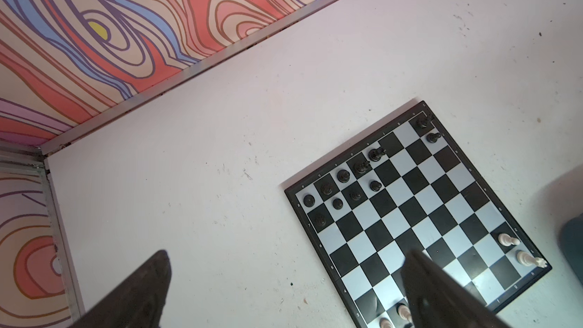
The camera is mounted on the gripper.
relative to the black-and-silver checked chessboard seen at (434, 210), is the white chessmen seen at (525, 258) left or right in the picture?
right
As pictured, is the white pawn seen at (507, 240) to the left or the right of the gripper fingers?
right
